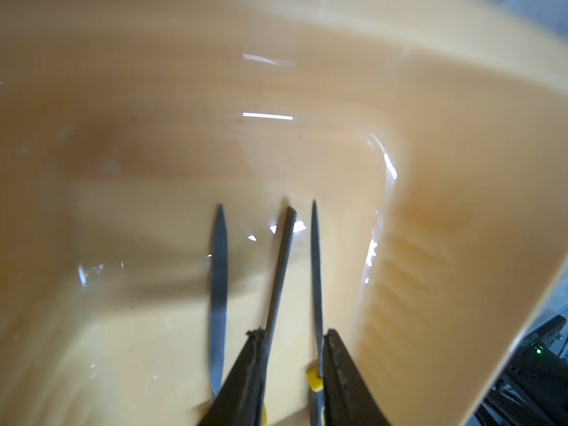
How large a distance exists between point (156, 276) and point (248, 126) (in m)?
0.063

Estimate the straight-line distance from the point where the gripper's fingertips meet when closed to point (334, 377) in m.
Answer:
0.022

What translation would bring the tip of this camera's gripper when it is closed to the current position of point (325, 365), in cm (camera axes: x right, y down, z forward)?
(0.9, 0.1, -1.3)

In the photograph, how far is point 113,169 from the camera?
0.249 feet

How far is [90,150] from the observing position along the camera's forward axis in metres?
0.072

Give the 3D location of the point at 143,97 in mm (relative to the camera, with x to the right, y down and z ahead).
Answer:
(-40, -31, 70)

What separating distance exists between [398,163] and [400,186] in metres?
0.011

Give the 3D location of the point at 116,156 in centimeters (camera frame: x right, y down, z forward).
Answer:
(-5.0, -1.6, 7.5)

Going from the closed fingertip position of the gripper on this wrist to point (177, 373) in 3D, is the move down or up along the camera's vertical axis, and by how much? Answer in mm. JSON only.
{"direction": "down", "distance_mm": 23}

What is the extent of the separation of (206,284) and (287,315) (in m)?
0.048

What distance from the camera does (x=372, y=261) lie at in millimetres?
131

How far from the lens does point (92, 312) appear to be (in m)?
0.092

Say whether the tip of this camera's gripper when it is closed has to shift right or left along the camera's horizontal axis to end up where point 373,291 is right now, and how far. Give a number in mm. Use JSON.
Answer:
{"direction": "right", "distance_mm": 46}

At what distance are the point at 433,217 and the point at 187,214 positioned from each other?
0.330 ft

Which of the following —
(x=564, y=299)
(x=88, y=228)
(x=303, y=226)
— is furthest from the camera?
(x=564, y=299)

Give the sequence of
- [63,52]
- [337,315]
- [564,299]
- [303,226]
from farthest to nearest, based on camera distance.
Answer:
[564,299]
[337,315]
[303,226]
[63,52]

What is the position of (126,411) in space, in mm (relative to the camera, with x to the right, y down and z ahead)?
(-73, 86, 116)

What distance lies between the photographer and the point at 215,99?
0.250ft

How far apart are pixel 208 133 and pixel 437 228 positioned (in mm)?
98

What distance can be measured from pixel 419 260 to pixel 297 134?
0.078 m

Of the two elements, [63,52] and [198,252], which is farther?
[198,252]

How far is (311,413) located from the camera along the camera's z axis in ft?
0.567

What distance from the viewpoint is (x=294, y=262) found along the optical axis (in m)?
0.115

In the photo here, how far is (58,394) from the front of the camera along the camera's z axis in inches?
3.70

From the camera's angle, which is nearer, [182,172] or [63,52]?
[63,52]

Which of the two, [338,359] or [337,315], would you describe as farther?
[337,315]

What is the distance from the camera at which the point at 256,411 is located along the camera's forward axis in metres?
0.062
